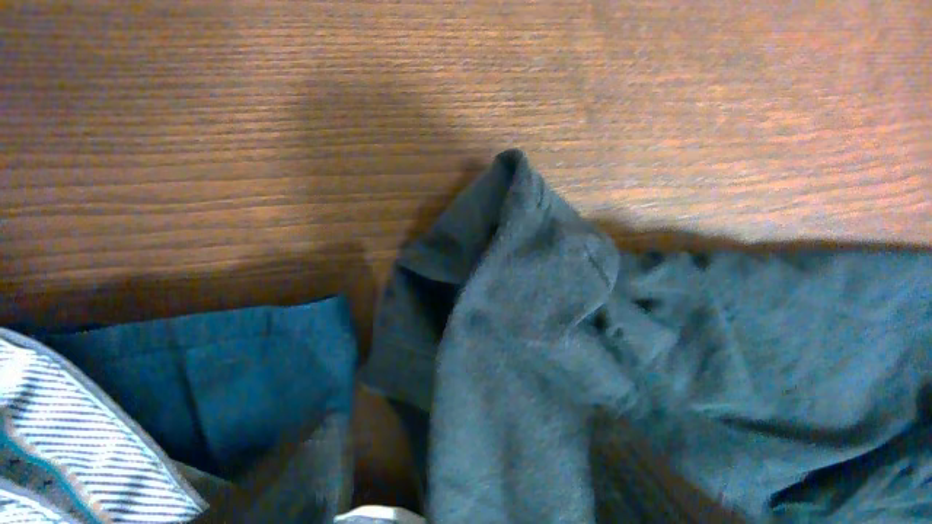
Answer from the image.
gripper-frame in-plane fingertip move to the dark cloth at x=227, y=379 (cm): left 8.4, down 3.8
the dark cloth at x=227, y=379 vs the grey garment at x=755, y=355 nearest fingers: dark cloth
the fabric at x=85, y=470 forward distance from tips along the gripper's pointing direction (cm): 1.8
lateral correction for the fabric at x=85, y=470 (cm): left 10.3
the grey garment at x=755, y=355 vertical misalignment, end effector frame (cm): down 6.2
